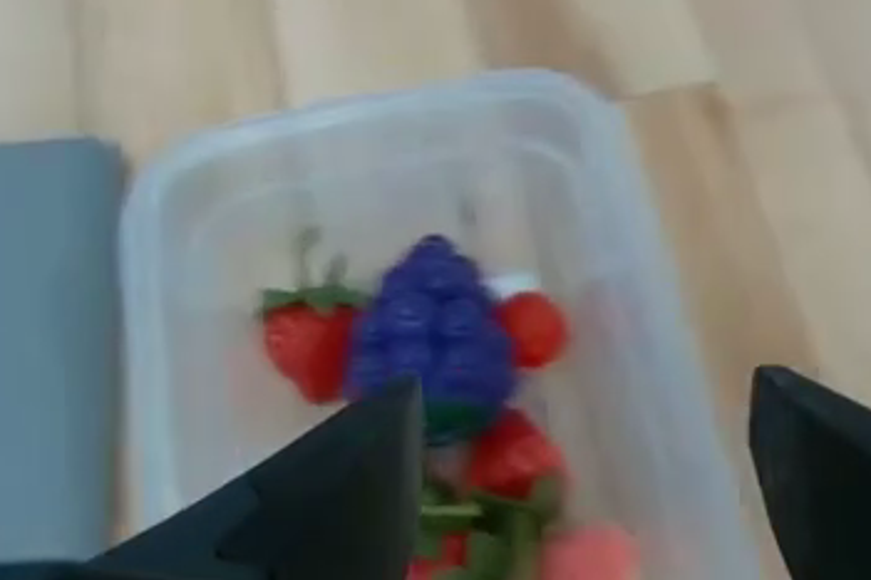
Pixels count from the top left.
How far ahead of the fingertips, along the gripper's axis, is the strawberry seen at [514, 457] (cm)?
about 10 cm

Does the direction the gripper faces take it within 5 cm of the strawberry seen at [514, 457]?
no

